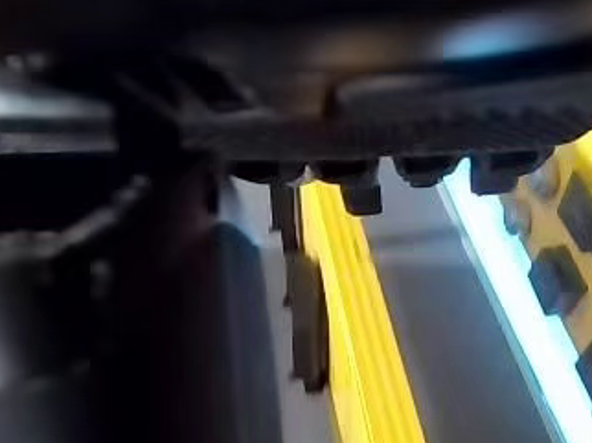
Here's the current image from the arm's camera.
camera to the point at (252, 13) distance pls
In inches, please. About 1.9 inches.
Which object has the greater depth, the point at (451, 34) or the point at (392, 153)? The point at (392, 153).
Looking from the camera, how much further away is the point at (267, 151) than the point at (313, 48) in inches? About 0.9 inches.
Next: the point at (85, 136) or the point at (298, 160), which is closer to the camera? The point at (85, 136).
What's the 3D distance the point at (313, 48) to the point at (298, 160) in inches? About 1.4 inches.
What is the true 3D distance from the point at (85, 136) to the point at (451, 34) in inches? About 1.4 inches.
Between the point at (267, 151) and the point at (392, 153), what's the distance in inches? About 0.7 inches.
